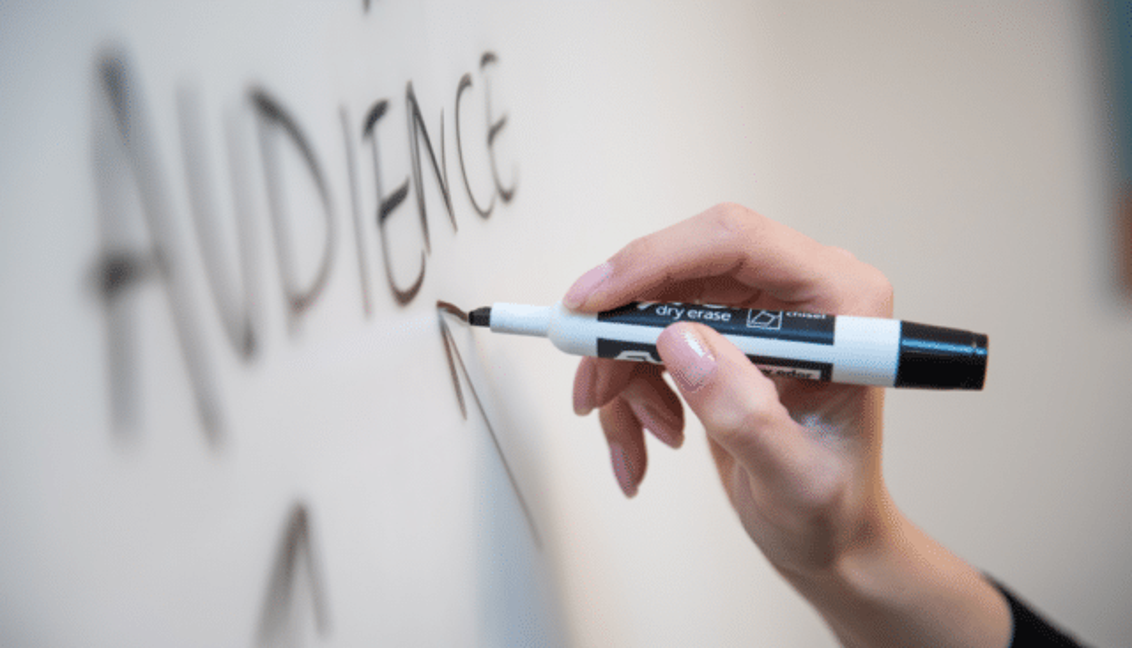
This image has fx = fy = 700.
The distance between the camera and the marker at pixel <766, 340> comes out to 136 mm.
